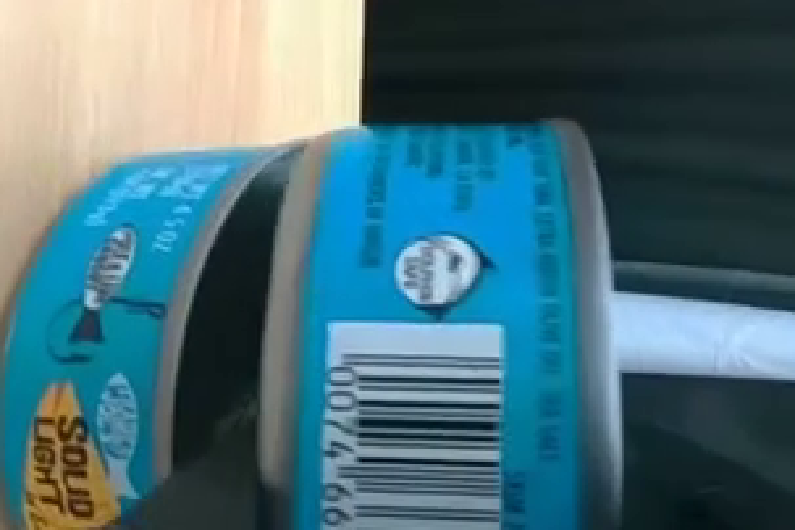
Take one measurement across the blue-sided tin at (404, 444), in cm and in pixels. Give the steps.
Physical span ≈ 3.5 cm
Endpoints: (261, 444), (620, 444)
Apparent span = 620 − 261 = 359 px
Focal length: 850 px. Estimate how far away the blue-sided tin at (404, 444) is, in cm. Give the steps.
Distance = focal length × physical span / apparent span = 850 × 3.5 / 359 = 8.3 cm
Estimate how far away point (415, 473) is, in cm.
8.2
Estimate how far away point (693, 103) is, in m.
0.97
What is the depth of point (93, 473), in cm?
11.2
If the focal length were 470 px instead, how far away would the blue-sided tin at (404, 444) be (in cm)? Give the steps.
Distance = focal length × physical span / apparent span = 470 × 3.5 / 359 = 4.6 cm
